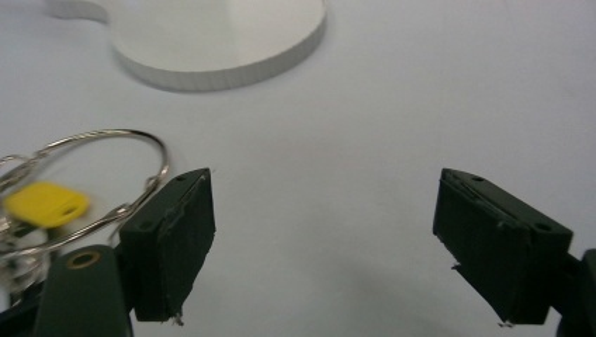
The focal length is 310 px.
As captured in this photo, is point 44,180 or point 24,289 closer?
point 24,289

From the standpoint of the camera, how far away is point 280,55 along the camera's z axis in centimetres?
20.5

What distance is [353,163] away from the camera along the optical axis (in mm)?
167

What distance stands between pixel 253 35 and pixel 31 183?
16.1 centimetres

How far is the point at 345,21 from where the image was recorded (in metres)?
0.249

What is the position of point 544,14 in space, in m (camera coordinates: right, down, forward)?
(0.201, -0.125, 0.248)

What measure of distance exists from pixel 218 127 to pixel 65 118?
0.330ft

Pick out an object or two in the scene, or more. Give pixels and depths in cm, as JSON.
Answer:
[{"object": "yellow tag", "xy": [45, 204], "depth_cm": 14.7}]

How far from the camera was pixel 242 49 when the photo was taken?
207 mm

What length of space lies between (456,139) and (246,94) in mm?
131

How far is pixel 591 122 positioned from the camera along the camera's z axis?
180 mm

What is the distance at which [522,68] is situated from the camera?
0.210 m

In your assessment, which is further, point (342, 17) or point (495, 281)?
point (342, 17)

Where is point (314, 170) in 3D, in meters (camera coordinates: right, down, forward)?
(0.009, 0.001, 0.165)

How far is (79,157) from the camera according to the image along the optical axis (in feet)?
0.570

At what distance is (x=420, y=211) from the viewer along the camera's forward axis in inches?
5.89

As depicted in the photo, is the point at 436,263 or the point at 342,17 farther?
the point at 342,17
